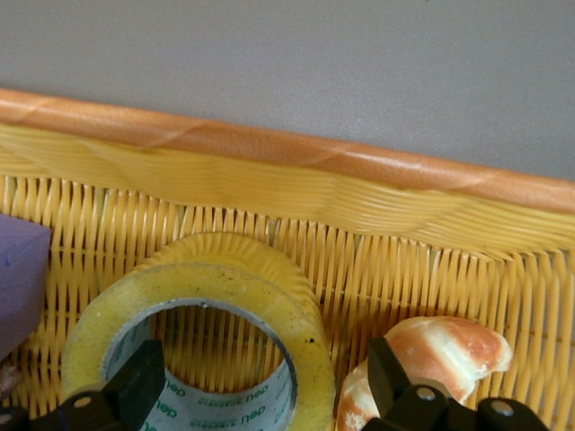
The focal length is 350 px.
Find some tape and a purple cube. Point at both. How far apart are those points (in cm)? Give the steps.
Tape: at (230, 273), depth ≈ 13.0 cm
Purple cube: at (24, 240), depth ≈ 15.5 cm
Difference across the image ≈ 9.8 cm
Depth difference = 15.5 − 13.0 = 2.5 cm
Distance = √(difference across the image² + depth difference²) = √(9.8² + 2.5²) = 10.1 cm
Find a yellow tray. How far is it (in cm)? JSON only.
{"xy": [398, 235], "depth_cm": 17.5}
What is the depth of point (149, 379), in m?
0.13
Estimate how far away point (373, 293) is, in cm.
18.2
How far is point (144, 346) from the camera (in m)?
0.14
